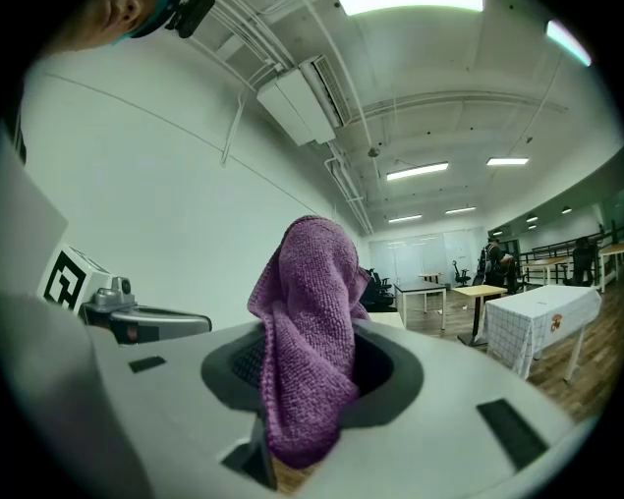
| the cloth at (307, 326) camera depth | 0.07m |
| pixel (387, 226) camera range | 5.82m |
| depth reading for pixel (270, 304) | 0.10m |
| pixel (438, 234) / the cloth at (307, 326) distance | 6.48m |
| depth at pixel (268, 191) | 1.47m |
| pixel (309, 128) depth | 1.50m |
